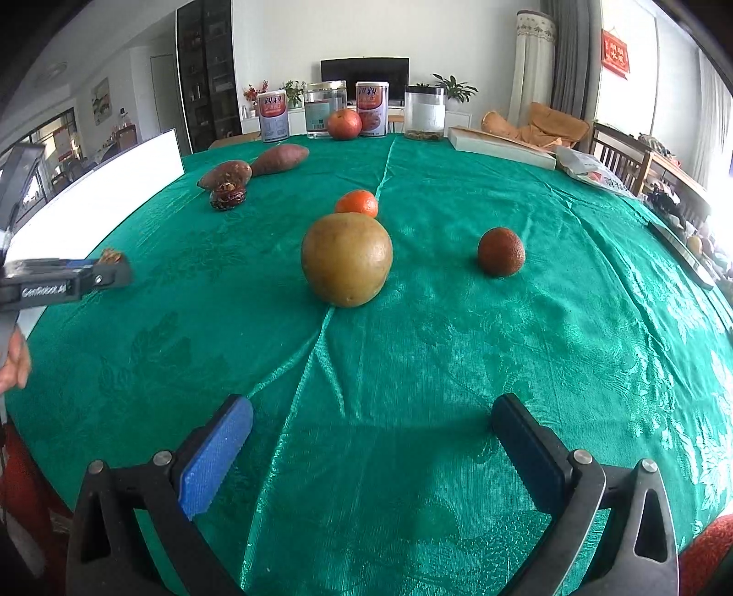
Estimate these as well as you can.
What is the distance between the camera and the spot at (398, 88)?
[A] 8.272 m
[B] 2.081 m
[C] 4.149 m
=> B
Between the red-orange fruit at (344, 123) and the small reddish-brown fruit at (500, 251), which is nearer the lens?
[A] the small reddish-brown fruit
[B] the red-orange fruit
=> A
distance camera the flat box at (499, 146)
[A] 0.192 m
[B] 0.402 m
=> B
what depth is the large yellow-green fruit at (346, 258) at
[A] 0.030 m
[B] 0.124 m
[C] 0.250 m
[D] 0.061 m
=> B
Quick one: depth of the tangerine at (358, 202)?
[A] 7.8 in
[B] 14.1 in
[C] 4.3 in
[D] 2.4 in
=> A
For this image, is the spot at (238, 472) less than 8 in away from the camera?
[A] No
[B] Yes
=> B
